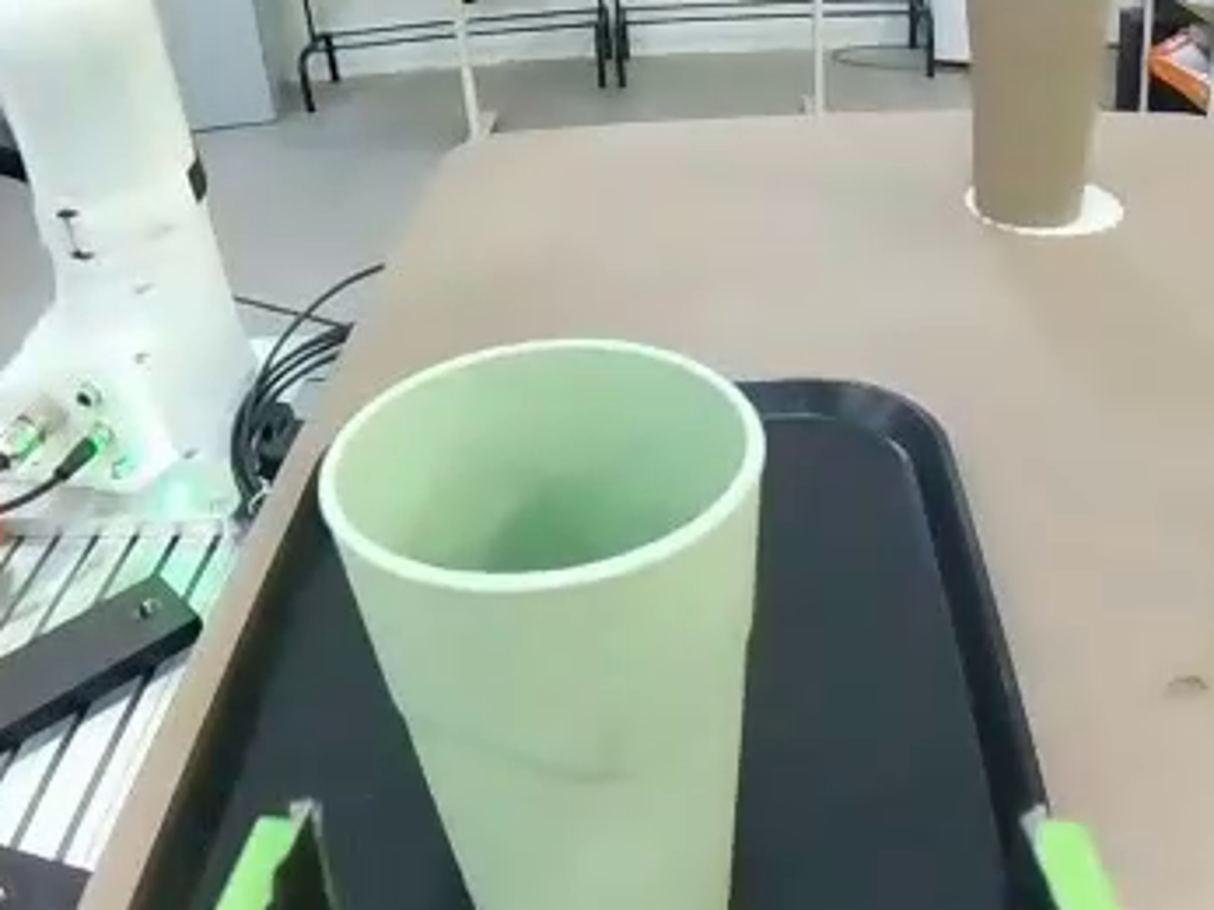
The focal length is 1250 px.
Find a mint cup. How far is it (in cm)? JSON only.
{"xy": [540, 509], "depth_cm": 29.3}
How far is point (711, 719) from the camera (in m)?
0.25
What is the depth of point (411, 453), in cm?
27.0
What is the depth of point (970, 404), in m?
0.55
